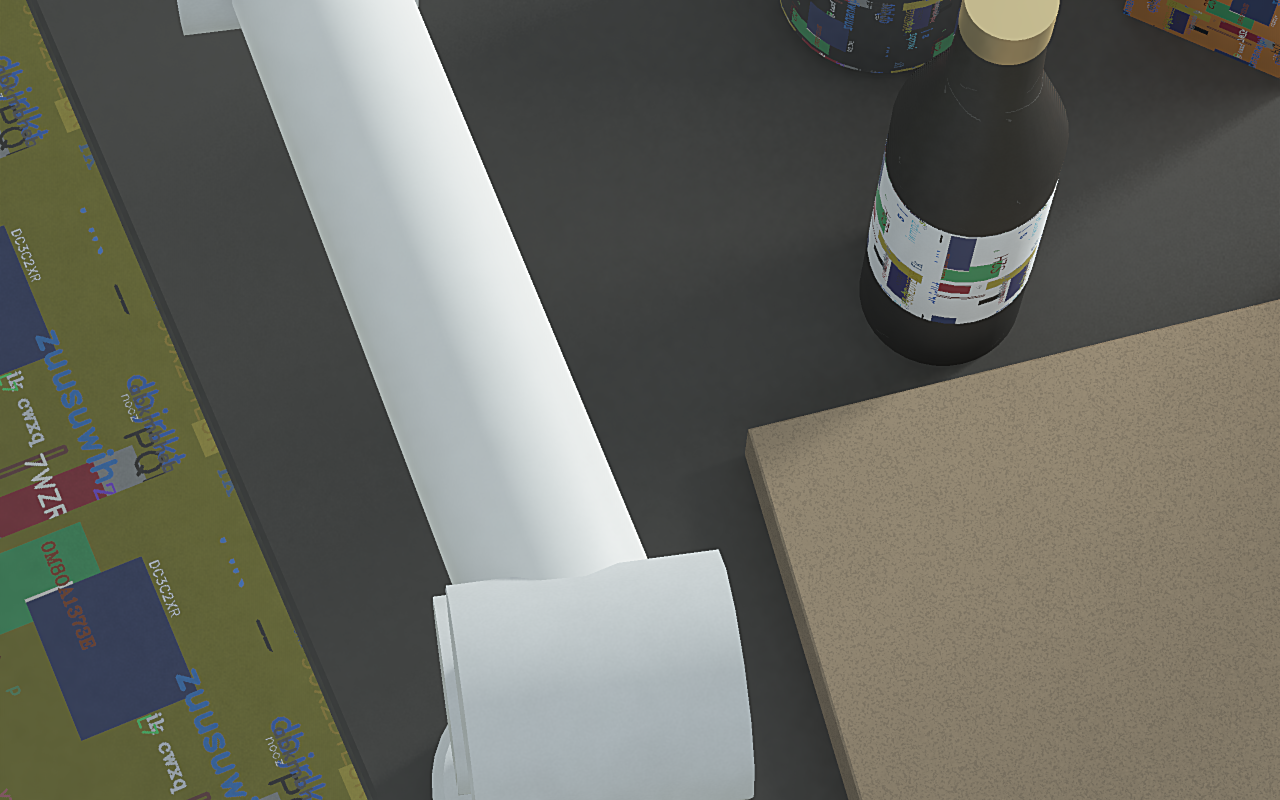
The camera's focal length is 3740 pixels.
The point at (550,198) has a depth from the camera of 4.6 ft.
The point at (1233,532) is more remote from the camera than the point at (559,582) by 1.3 ft.
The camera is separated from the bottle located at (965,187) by 4.1 ft.
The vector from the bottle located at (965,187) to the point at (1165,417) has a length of 0.5 ft.
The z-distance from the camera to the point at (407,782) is 4.3 ft.
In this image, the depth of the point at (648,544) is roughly 4.4 ft.
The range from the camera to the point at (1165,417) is 4.4 ft.
